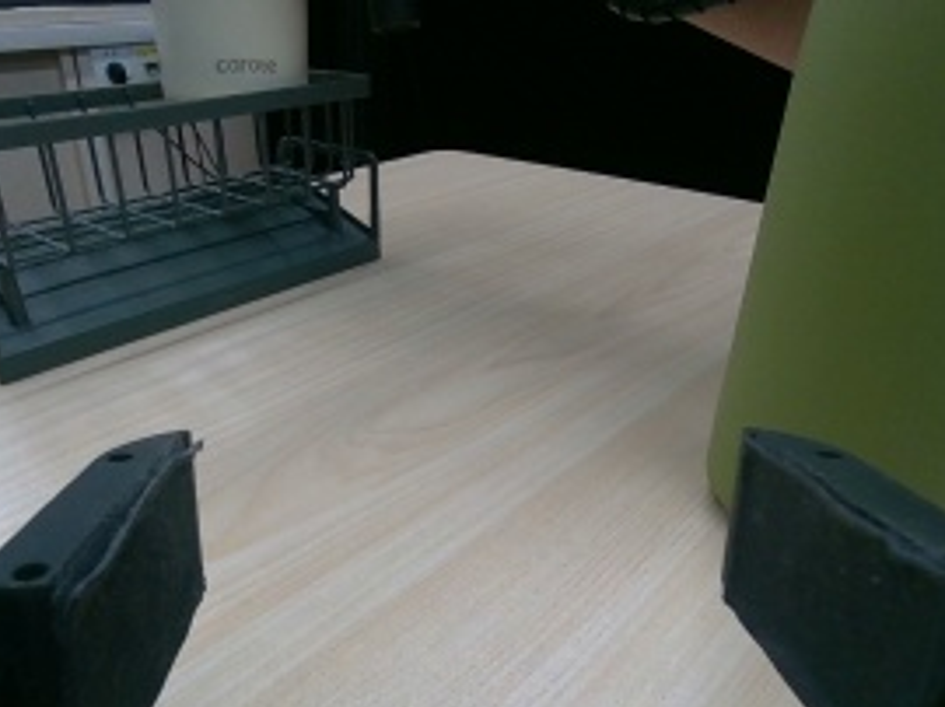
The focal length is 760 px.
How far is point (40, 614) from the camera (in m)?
0.065
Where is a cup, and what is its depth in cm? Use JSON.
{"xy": [229, 43], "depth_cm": 36.2}
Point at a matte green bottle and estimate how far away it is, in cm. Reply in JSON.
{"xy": [925, 246], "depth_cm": 17.2}
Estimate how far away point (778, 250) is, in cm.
19.9
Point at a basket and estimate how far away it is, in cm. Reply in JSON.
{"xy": [138, 246], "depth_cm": 40.0}
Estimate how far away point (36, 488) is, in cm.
26.3
